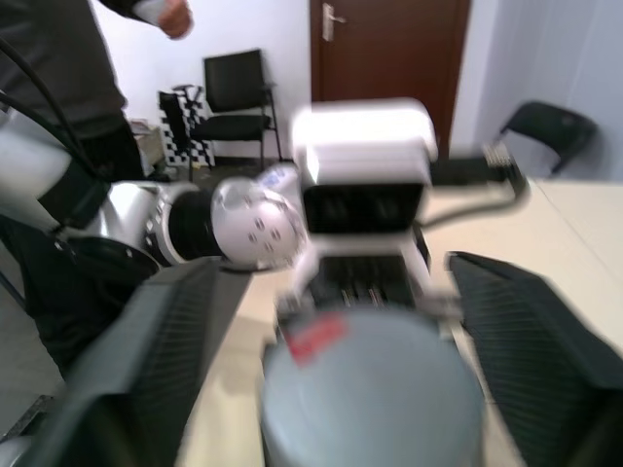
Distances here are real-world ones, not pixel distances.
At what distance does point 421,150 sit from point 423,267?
0.224ft

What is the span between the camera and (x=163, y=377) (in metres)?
0.067

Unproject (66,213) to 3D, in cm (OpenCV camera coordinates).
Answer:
(-16.7, -1.2, 26.6)

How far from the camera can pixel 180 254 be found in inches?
10.77

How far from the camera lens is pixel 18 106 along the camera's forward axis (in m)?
0.263

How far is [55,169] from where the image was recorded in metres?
0.262

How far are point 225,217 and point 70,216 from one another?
114 millimetres

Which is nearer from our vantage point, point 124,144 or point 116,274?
point 116,274

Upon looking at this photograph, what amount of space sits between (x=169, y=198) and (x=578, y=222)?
0.539m

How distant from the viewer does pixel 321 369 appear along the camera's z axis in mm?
84

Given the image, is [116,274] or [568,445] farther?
[116,274]

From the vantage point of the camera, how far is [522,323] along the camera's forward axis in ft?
0.237

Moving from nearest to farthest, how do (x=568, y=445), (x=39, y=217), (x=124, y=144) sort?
1. (x=568, y=445)
2. (x=39, y=217)
3. (x=124, y=144)

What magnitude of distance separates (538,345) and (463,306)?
2.5cm

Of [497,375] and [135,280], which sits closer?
[497,375]

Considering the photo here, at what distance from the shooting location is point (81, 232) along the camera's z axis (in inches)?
10.63

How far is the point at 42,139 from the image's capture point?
0.264 m

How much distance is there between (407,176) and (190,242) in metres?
0.190

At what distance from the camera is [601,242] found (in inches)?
19.01

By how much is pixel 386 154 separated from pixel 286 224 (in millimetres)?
132

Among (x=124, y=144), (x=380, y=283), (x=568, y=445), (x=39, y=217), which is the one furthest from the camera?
(x=124, y=144)

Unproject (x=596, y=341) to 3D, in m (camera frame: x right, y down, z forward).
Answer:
(0.049, 0.019, 0.064)

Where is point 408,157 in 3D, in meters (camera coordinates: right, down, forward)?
(0.031, -0.022, 0.114)
